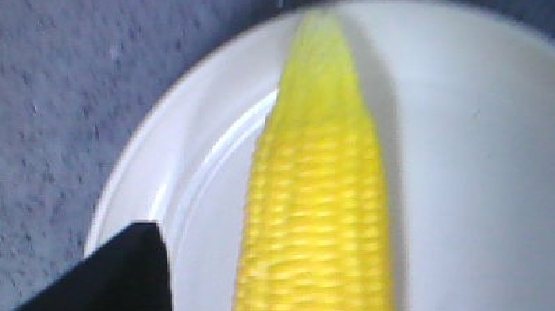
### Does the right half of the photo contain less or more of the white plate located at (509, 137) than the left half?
more

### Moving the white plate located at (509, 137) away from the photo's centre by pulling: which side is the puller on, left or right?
right

